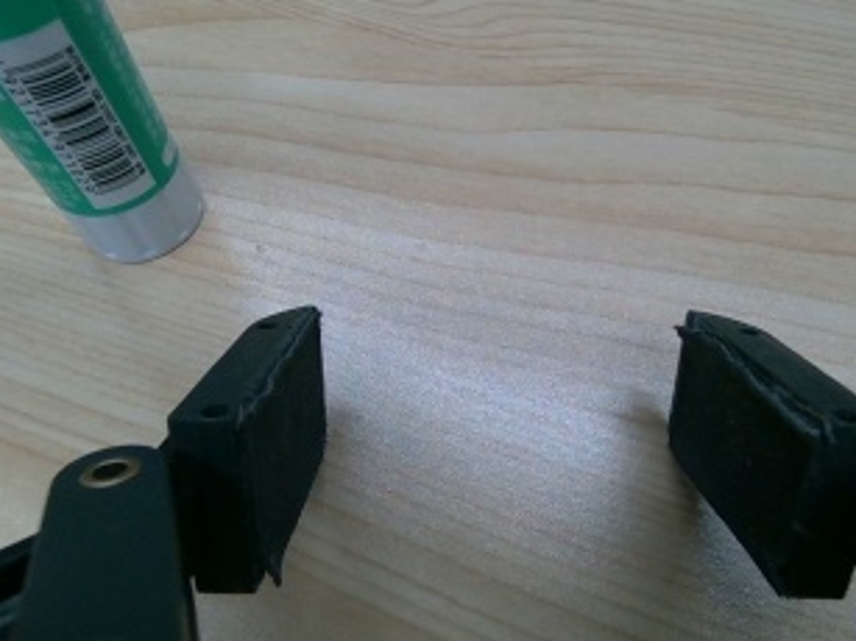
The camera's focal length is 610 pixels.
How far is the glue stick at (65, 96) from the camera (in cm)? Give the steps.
Physical size ≈ 2.4 cm
Edges: (8, 144), (126, 46)
Apparent size = √((126 - 8)² + (144 - 46)²) = 153 px
Distance from the camera = focal length · physical size / apparent size = 610 · 2.4 / 153 = 9.6 cm
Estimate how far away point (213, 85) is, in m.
0.15
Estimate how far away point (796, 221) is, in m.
0.13
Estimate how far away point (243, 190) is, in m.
0.13
